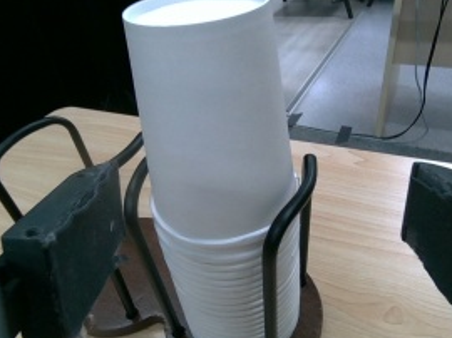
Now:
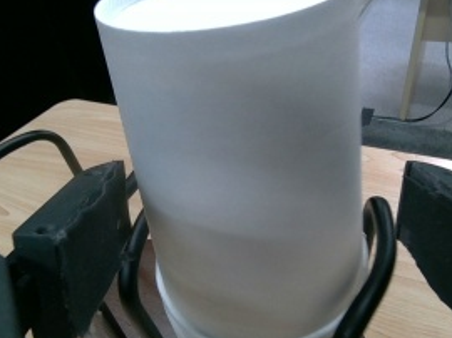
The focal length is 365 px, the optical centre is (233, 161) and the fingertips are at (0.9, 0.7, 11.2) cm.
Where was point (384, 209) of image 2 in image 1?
[311, 161]
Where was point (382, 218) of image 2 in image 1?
[309, 165]
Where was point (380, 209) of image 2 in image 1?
[310, 159]
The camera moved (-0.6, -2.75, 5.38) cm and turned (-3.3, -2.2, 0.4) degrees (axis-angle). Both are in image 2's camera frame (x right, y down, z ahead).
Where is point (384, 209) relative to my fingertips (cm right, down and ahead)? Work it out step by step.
In image 1: (311, 161)
Lens distortion: small
Without the rotation = (311, 161) rotated by (3.3, 2.2, -0.4) degrees = (326, 139)
Shift in y = 139 - 209 = -70 px
Pixels from centre = 139 - 161 = -22 px
Depth = (focal length * move down - pixels from centre * move ahead) / shift = (365 * (-2.75) - (-22) * 5.38) / (-70) = (-1003.75 - (-118.36)) / (-70) = -885.39 / (-70) = 12.6 cm
Right of the camera = (x - centre x) * depth / focal length = (384 - 233) * 12.6 / 365 = 5.2 cm
Down from the camera = (y - centre y) * depth / focal length = (209 - 161) * 12.6 / 365 = 1.7 cm
From the fingertips = (right, down, depth) - fingertips = (5.2, 1.7, 12.6) - (0.9, 0.7, 11.2) = (4.3, 1.0, 1.4) cm
Would closing now pinch that exact spot? maybe
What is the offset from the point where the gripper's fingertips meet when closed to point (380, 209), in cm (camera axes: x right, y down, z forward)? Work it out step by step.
In image 1: (310, 159)
Lens distortion: small
Without the rotation = (310, 159) rotated by (3.3, 2.2, -0.4) degrees = (325, 137)
Shift in y = 137 - 209 = -72 px
Pixels from centre = 137 - 161 = -24 px
Depth = (focal length * move down - pixels from centre * move ahead) / shift = (365 * (-2.75) - (-24) * 5.38) / (-72) = (-1003.75 - (-129.12)) / (-72) = -874.63 / (-72) = 12.1 cm
Right of the camera = (x - centre x) * depth / focal length = (380 - 233) * 12.1 / 365 = 4.9 cm
Down from the camera = (y - centre y) * depth / focal length = (209 - 161) * 12.1 / 365 = 1.6 cm
From the fingertips = (right, down, depth) - fingertips = (4.9, 1.6, 12.1) - (0.9, 0.7, 11.2) = (4.0, 0.9, 0.9) cm
Would closing now pinch that exact spot? maybe
